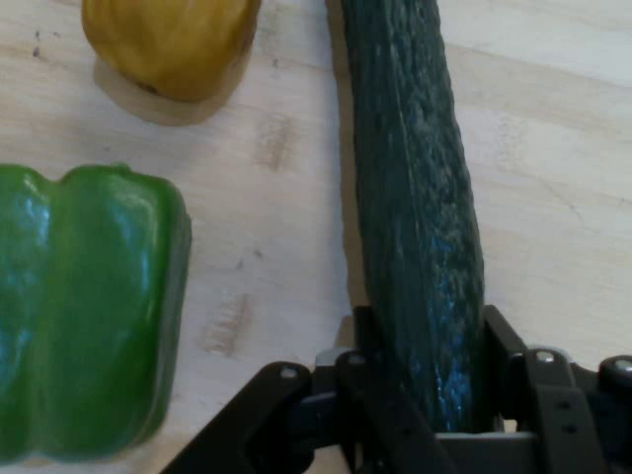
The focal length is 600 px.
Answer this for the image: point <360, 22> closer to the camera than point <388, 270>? nope
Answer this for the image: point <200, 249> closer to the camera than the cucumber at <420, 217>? nope
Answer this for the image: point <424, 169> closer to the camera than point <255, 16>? yep
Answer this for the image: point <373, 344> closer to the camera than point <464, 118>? yep
